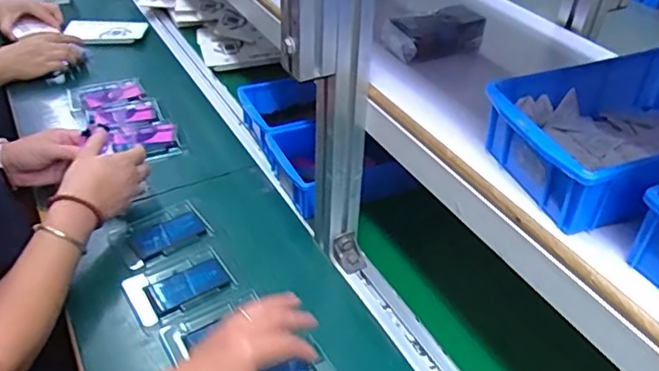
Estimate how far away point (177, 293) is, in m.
0.661
